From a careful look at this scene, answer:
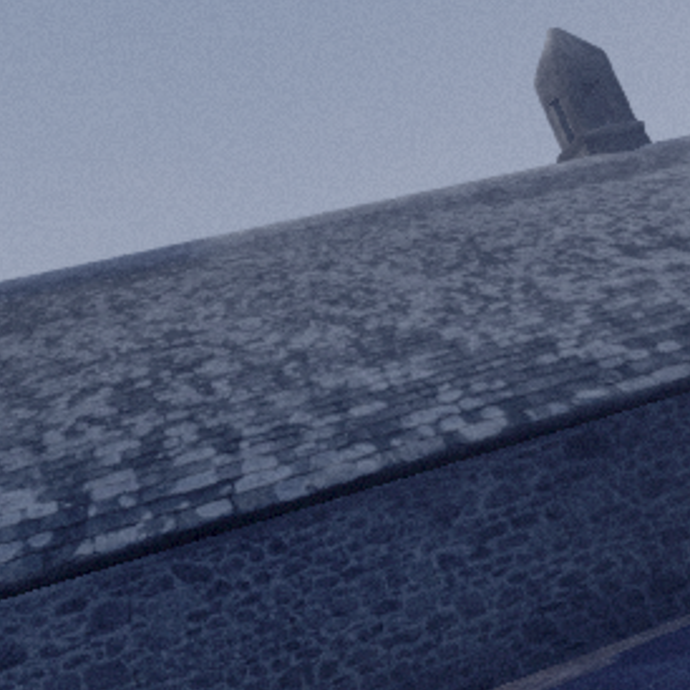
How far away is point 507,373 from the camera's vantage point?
40.2 feet

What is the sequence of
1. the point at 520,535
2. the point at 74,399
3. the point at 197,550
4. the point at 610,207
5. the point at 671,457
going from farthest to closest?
the point at 610,207 > the point at 74,399 > the point at 671,457 > the point at 520,535 > the point at 197,550

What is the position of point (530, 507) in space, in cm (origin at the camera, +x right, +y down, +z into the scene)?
(242, 212, 1102)

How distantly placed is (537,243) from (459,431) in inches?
261

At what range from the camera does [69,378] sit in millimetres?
13114

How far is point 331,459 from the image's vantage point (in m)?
10.8

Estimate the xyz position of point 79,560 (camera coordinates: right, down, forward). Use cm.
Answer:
(-316, 252, 957)

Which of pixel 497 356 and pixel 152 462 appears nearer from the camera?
pixel 152 462

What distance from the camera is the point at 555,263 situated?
50.6ft

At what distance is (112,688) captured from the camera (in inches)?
373

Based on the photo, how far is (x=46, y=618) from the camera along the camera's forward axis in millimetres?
9519

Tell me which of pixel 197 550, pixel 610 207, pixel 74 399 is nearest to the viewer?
pixel 197 550

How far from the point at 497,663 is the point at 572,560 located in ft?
5.45

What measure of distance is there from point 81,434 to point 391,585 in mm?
4944

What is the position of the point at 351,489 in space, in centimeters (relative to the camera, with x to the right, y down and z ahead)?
(5, 182, 1045)

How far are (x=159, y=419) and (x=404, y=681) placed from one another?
4.90 metres

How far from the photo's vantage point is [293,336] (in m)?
13.7

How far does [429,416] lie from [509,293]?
12.8 ft

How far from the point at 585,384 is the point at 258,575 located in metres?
5.36

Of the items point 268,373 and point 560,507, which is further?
point 268,373

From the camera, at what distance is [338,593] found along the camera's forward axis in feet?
33.6

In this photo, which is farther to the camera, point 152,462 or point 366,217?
point 366,217

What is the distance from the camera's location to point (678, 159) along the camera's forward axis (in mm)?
20508
